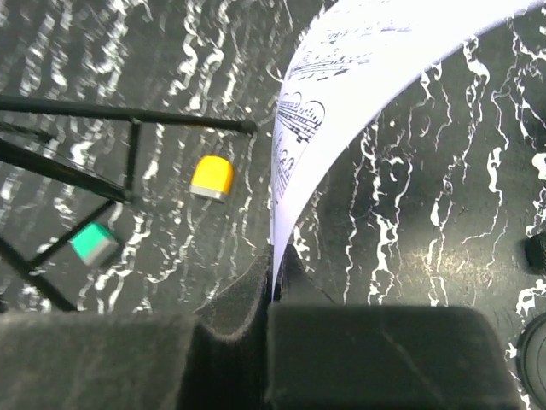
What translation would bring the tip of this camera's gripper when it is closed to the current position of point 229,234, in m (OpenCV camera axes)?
(-0.055, 0.018, 0.317)

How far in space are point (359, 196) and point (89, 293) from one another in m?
0.373

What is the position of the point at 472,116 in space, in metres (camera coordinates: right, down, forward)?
(0.234, -0.104, 0.419)

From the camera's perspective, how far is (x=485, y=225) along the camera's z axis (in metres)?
0.389

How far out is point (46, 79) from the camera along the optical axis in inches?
23.94

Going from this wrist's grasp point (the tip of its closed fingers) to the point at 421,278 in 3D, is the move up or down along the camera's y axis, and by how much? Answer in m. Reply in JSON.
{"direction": "down", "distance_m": 0.062}

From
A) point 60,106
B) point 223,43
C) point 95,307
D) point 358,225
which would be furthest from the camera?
point 223,43

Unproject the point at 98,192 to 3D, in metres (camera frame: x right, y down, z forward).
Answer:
(-0.206, -0.015, 0.451)

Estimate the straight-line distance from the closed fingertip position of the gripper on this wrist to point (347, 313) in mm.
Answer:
116

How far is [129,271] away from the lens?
49.2cm

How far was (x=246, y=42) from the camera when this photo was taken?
525mm

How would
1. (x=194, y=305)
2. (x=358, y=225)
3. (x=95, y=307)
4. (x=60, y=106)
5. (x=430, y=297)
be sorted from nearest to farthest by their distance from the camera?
(x=60, y=106) < (x=430, y=297) < (x=358, y=225) < (x=194, y=305) < (x=95, y=307)

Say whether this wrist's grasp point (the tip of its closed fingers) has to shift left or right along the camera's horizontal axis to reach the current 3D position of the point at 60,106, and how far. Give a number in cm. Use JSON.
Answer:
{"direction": "left", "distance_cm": 18.1}

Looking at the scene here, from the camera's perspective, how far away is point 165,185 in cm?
50.6

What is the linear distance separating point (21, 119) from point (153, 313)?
0.386 m

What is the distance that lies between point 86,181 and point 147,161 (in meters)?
0.107

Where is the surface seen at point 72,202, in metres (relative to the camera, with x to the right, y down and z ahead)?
(-0.283, -0.003, 0.540)

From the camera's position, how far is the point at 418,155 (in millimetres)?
426

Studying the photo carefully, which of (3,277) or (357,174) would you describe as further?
(3,277)

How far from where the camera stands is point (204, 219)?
480mm

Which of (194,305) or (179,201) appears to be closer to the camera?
(194,305)

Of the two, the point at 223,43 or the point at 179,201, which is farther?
the point at 223,43

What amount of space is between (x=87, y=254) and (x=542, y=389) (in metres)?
0.529

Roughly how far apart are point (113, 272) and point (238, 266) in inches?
6.85

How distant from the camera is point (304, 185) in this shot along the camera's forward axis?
0.105m

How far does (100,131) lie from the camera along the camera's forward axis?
55.6 cm

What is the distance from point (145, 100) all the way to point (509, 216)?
19.62 inches
